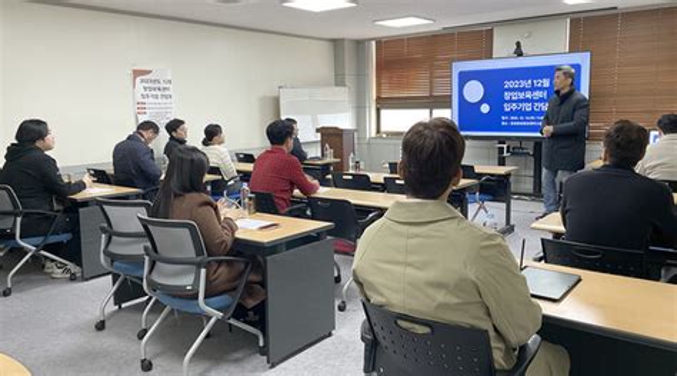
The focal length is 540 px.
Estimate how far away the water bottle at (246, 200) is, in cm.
338.7
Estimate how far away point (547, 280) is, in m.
1.86
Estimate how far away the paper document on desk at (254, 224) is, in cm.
305.7
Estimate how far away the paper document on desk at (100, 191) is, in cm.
460.5
